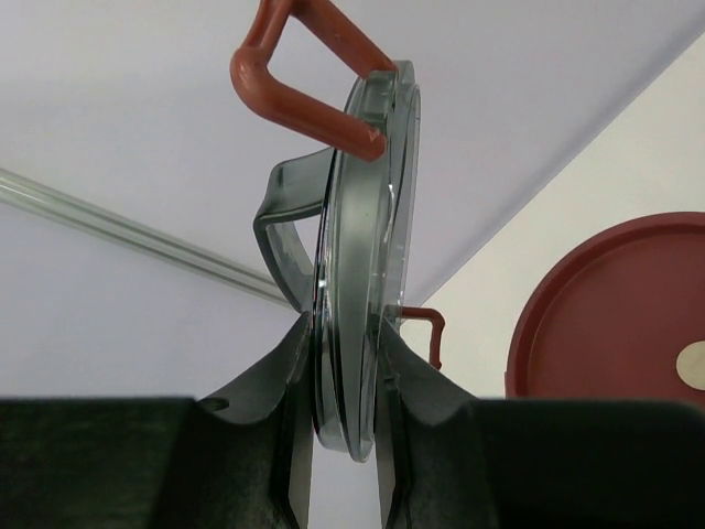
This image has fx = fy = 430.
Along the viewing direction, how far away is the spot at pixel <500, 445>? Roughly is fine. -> 3 cm.
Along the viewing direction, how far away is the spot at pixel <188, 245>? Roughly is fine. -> 69 cm.
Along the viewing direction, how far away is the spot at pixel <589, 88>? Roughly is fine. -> 55 cm.
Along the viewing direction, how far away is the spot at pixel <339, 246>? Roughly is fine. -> 10 cm.
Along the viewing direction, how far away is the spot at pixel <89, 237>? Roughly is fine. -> 63 cm.
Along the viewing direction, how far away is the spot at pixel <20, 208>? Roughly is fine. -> 60 cm.
